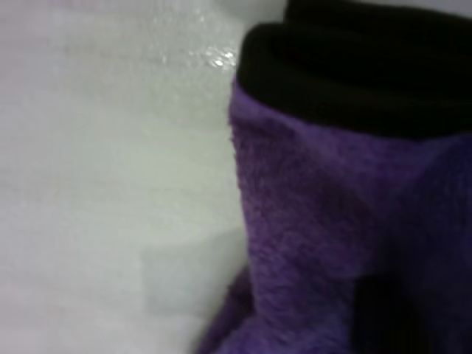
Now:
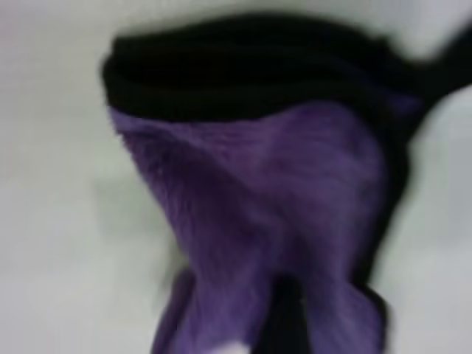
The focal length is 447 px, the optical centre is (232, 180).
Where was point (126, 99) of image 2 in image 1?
moved
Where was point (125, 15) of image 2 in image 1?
out of view
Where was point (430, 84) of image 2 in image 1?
out of view
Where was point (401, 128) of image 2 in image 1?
out of view
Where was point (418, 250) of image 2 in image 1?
out of view
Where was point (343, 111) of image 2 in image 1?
out of view
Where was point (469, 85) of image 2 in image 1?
out of view
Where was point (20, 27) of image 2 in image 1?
out of view
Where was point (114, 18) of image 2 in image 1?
out of view
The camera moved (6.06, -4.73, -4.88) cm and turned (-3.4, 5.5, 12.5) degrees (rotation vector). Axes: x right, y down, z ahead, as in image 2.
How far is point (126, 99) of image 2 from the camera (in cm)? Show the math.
Same point in image 1: it moved, so can't triangulate
Depth by eye ≈ 13.3 cm
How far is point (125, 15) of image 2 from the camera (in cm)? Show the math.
Same point in image 1: out of view, so can't triangulate
Depth by eye ≈ 12.2 cm
